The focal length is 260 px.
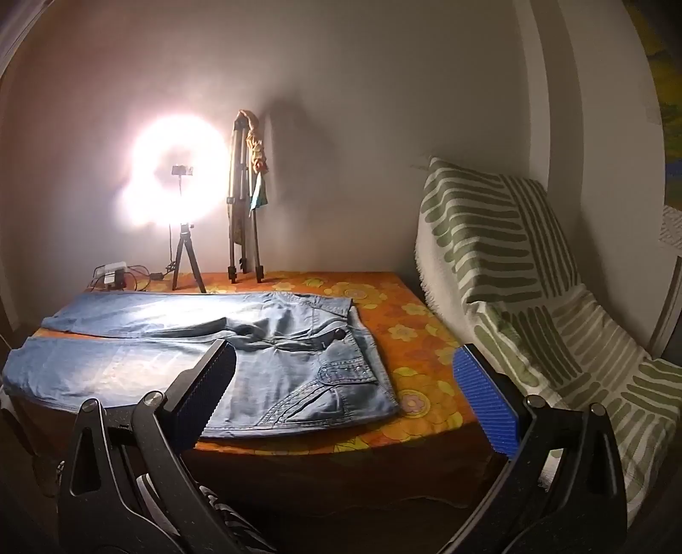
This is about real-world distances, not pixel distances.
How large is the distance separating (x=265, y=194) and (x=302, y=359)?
17.87 inches

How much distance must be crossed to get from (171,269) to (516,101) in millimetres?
1396

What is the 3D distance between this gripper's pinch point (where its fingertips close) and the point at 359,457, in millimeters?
254

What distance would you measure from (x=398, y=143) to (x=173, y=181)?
715 millimetres

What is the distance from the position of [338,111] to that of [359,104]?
0.237ft

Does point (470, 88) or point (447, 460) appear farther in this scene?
point (470, 88)

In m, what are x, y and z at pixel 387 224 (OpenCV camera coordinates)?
(0.149, -0.145, 0.836)

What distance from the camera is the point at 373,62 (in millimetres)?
627

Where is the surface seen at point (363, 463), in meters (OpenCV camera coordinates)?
(0.029, 0.257, 0.276)

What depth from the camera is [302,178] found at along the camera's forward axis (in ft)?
2.436

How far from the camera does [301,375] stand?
0.393 m

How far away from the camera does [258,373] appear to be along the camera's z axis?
389mm

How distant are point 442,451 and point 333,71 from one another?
0.944m

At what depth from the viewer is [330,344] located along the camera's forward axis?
0.465 meters

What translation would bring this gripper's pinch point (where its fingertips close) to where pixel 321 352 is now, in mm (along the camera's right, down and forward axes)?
(-37, 111, 319)

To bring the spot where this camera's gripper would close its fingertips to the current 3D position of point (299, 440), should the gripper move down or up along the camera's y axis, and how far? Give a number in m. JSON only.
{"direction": "down", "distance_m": 0.182}

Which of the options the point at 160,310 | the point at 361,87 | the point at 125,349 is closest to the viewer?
the point at 125,349

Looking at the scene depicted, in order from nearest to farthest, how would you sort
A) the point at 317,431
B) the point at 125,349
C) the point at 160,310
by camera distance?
the point at 317,431, the point at 125,349, the point at 160,310

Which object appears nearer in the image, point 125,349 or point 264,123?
point 125,349

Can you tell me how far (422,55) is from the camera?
0.628 m

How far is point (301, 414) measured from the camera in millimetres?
306

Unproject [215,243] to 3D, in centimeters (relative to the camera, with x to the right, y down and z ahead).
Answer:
(-40.4, -8.0, 76.5)

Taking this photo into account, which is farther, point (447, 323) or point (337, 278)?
point (337, 278)

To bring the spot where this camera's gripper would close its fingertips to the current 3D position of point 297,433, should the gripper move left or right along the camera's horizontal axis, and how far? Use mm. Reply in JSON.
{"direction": "left", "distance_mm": 57}

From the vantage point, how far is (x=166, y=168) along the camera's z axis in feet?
2.087

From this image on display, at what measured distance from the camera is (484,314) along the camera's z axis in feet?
1.700

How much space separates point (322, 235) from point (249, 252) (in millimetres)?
241
